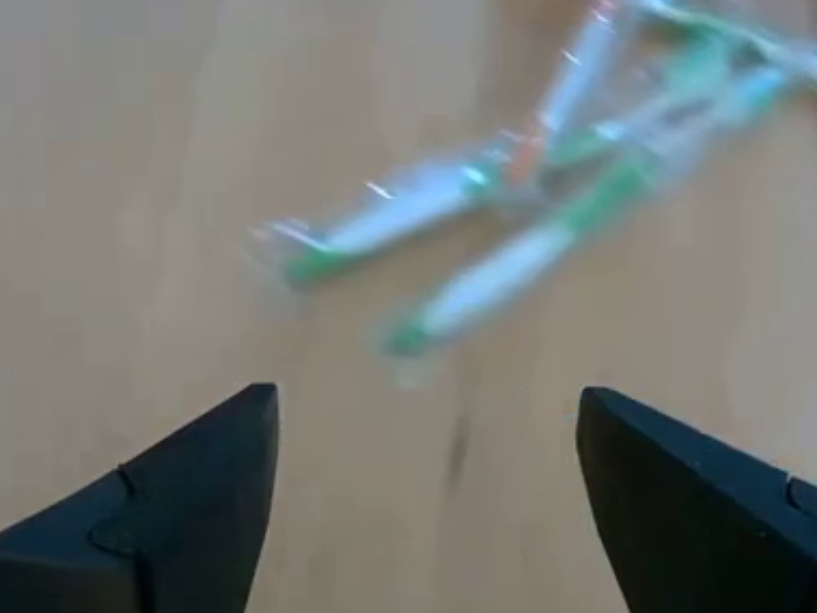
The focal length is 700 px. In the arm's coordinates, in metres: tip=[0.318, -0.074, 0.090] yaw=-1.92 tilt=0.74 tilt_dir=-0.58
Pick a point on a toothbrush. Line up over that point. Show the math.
Toothbrush: at (660, 160)
Going straight down, the gripper lands at: (329, 481)
Gap right in the image ≈ 0.116 m
Gap up in the image ≈ 0.113 m
Image right, in the arm's axes = (cos(yaw), sin(yaw)) = (cos(-1.92), sin(-1.92)) = (-0.342, -0.940)
Image up, in the arm's axes = (-sin(yaw), cos(yaw)) = (0.940, -0.342)
Move = gap right × image right + gap up × image up = 0.116 × (-0.342, -0.940) + 0.113 × (0.940, -0.342) = (0.067, -0.148) m
Goal = tip + move = (0.318, -0.074) + (0.067, -0.148) = (0.385, -0.222) m
Distance to move = √(0.067² + (-0.148)²) = 0.162 m
Lined up before the move (within 0.02 m)? 0.162 ≥ 0.02, so no
